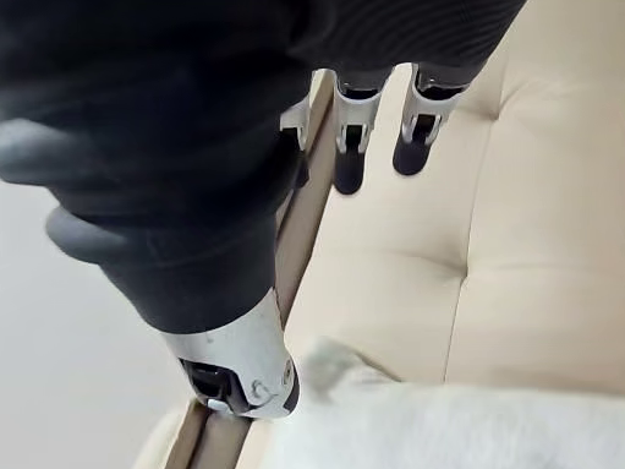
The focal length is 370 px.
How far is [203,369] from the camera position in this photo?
84 mm

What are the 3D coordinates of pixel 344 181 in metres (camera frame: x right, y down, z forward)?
(0.017, -0.028, 0.198)

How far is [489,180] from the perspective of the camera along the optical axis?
0.46m

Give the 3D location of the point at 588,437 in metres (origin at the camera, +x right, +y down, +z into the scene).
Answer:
(0.188, 0.138, 0.253)

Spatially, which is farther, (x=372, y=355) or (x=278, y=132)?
(x=372, y=355)

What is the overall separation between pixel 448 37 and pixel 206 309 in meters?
0.07

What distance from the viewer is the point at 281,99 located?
0.187 ft

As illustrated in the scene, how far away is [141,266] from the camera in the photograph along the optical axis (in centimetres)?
6.1

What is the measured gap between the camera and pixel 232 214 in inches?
2.40

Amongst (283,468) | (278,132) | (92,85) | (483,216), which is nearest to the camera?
(92,85)

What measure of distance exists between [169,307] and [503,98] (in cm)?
58.5

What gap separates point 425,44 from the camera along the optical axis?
7.4cm

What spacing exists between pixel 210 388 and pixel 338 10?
3.30 inches

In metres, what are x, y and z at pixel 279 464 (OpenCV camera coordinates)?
(-0.029, 0.200, 0.312)

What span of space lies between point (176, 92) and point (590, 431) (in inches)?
13.01

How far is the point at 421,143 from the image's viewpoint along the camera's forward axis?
0.17 m

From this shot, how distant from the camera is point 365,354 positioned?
35.4 centimetres

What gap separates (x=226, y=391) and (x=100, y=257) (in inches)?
1.92

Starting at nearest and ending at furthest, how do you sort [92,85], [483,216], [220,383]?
[92,85], [220,383], [483,216]

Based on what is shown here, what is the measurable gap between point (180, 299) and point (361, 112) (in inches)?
4.73

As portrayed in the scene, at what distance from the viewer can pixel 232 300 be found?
73mm

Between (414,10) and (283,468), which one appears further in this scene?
(283,468)
